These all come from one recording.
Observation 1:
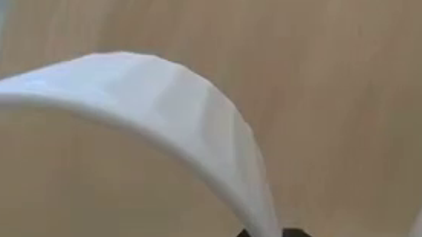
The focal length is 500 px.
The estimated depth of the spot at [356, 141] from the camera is 18.8 cm.
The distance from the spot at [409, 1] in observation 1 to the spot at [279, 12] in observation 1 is 4.7 cm.
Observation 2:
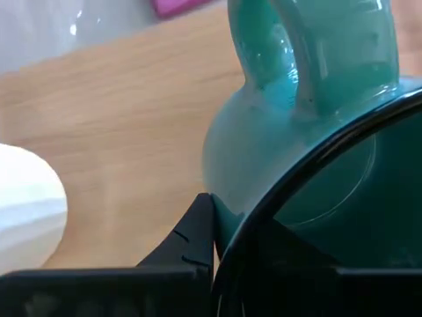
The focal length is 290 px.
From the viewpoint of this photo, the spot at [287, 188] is 7.0 cm away.
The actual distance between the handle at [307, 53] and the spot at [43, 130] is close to 18.1 cm.
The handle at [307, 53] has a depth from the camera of 7.8 cm.
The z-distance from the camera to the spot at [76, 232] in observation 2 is 18.8 cm.
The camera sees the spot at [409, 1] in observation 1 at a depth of 17.8 cm.
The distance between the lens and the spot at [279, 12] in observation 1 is 19.4 cm.
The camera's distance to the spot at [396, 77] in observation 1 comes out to 18.1 cm.
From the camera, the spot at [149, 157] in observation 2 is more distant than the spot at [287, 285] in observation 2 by 14.0 cm.
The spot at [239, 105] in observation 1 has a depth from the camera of 20.1 cm.
